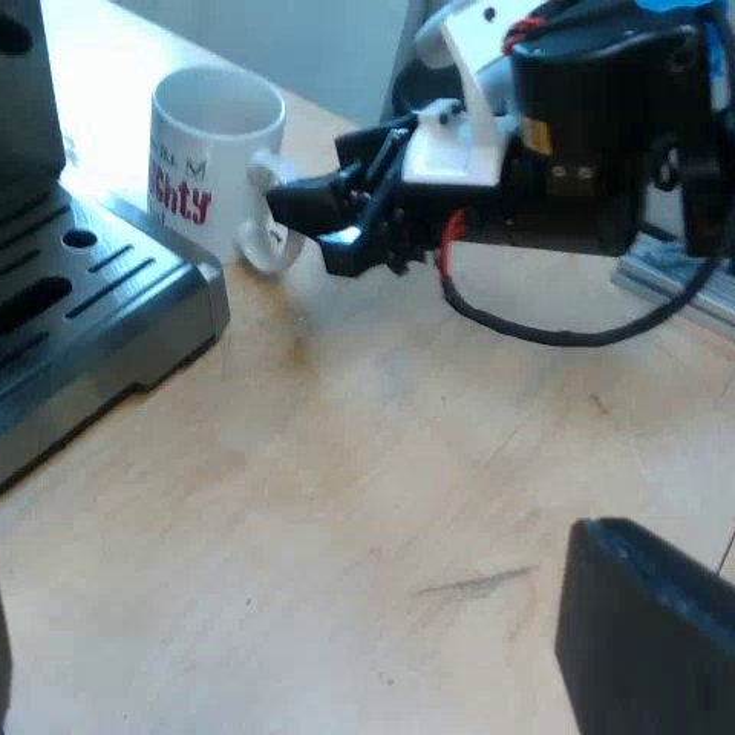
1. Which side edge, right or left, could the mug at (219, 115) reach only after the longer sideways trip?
right
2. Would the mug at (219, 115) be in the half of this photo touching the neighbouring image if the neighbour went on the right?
no
